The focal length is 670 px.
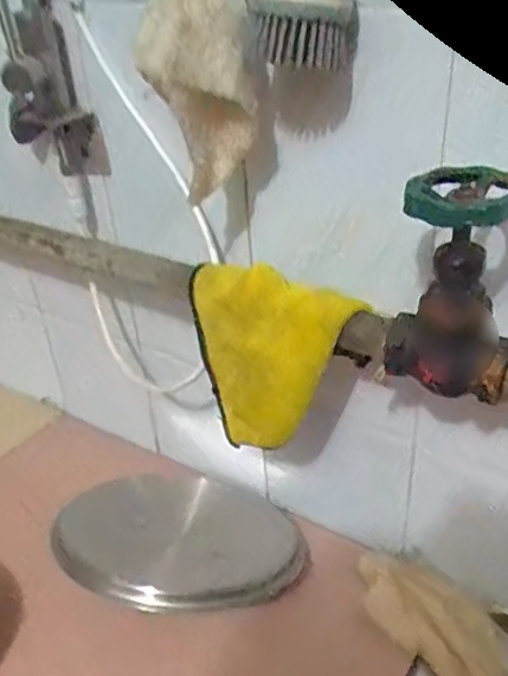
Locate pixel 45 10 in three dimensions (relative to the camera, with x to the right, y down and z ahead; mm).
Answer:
(-156, -244, 517)

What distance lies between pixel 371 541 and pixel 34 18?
508 mm

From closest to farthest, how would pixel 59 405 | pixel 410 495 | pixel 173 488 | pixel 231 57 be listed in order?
pixel 231 57 → pixel 410 495 → pixel 173 488 → pixel 59 405

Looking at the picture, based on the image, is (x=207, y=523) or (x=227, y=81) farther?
(x=207, y=523)

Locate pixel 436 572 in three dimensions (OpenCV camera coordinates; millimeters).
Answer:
(162, 209, 585)

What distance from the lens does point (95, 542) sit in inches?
22.95

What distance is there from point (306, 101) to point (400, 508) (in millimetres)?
343

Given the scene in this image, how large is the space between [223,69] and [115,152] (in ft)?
0.665

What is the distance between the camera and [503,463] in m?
0.492

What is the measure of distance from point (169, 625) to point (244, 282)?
0.980ft

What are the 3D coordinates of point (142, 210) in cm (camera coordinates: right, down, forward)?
(-9.8, -11.2, 59.8)

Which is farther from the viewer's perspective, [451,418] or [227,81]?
[451,418]

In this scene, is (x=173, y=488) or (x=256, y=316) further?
(x=173, y=488)

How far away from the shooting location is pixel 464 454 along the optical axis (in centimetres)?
51.0

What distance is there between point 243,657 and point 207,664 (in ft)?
0.095

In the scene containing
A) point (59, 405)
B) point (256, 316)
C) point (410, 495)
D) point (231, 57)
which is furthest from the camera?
point (59, 405)

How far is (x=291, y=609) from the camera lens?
0.549m

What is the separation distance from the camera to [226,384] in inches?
19.52

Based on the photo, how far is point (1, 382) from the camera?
111.1cm

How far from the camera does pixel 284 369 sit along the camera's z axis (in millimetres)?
458

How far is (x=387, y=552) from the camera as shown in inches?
23.37

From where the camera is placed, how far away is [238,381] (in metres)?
0.489

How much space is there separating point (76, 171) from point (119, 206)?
0.152 feet
